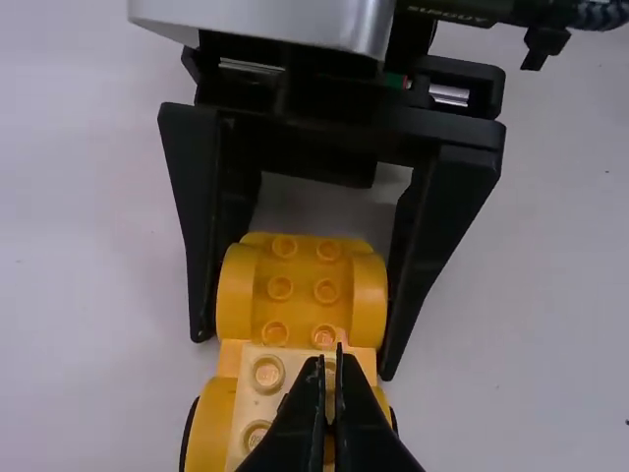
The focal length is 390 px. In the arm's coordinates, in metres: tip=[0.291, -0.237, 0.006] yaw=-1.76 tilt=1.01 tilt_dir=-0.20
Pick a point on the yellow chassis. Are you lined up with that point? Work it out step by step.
Yellow chassis: pixel (303, 310)
Where the gripper would land, going straight down: (323, 406)
Gap right in the image ≈ -0.007 m
Gap up in the image ≈ 0.026 m
Image right, in the arm's axes = (cos(yaw), sin(yaw)) = (cos(-1.76), sin(-1.76)) = (-0.188, -0.982)
Image up, in the arm's axes = (-sin(yaw), cos(yaw)) = (0.982, -0.188)
Move = gap right × image right + gap up × image up = -0.007 × (-0.188, -0.982) + 0.026 × (0.982, -0.188) = (0.027, 0.002) m
New position = tip + move = (0.291, -0.237) + (0.027, 0.002) = (0.318, -0.235) m
Length of the move = √(0.027² + 0.002²) = 0.027 m
Lined up (within 0.02 m)? 0.027 ≥ 0.02, so no
